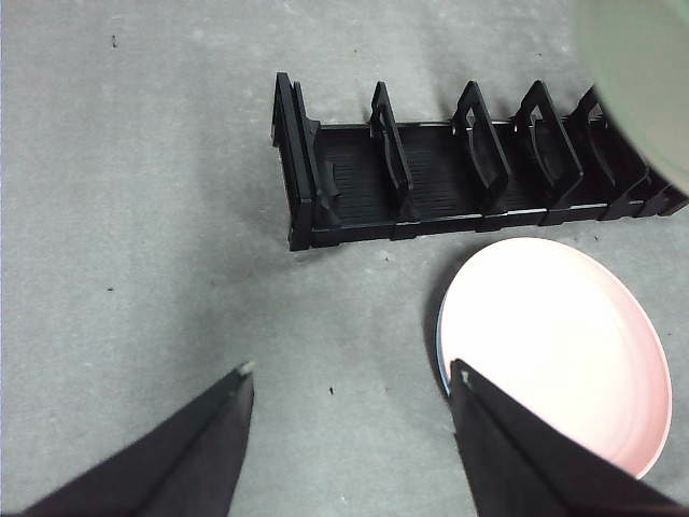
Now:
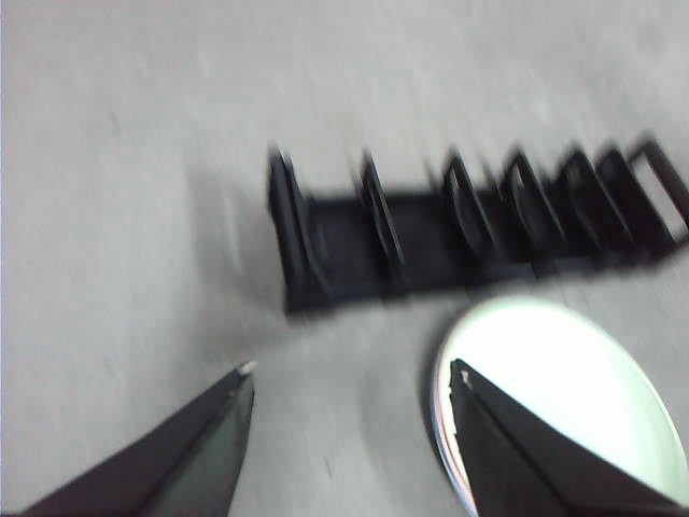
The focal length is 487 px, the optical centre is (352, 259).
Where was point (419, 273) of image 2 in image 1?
[428, 206]
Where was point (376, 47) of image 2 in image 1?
out of view
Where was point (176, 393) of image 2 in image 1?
[180, 317]
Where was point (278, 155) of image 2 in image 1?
[285, 74]
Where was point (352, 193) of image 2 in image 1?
[361, 117]
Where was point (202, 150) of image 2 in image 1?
[204, 71]
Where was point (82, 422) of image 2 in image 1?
[86, 343]
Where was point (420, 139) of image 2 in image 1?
[433, 67]
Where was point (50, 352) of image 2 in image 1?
[51, 273]
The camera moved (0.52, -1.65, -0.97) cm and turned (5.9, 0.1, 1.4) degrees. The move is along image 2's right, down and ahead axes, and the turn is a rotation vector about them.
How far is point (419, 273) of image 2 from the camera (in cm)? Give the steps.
Match in image 1: (428, 206)
Lens distortion: small
Corrected for the turn = (428, 206) rotated by (-5.9, -0.1, -1.4) degrees = (426, 255)
Parallax in y = 255 - 273 = -18 px
Pixels from centre = 255 - 259 = -4 px
Depth = (focal length * move down - pixels from centre * move ahead) / parallax = (487 * (-1.65) - (-4) * (-0.97)) / (-18) = (-803.55 - 3.88) / (-18) = -807.43 / (-18) = 44.9 cm
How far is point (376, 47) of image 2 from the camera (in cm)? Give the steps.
Match in image 1: out of view, so can't triangulate
Depth ≈ 63.2 cm
